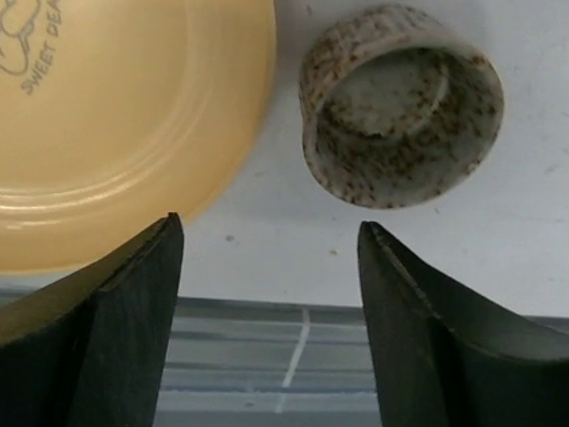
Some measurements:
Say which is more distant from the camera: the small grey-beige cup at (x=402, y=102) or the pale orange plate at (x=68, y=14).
the small grey-beige cup
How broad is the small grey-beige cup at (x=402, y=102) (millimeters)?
76 millimetres
